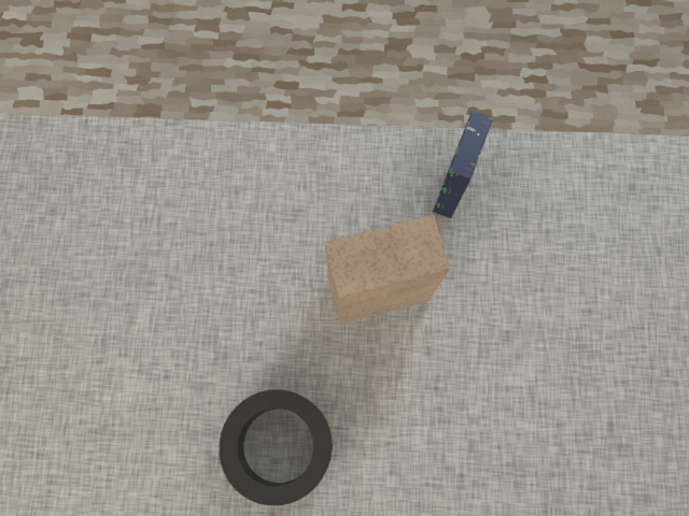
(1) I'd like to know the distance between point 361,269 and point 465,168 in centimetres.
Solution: 15 centimeters.
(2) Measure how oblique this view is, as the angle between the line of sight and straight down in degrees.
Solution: 13 degrees.
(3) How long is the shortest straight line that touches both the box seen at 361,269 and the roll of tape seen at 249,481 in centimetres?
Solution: 9 centimeters.
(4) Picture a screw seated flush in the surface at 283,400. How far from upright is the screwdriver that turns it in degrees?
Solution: 0 degrees.
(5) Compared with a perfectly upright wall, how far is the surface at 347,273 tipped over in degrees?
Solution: 90 degrees.
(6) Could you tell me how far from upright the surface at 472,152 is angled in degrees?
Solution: 90 degrees.
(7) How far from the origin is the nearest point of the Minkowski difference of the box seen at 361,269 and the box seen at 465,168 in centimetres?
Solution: 6 centimeters.
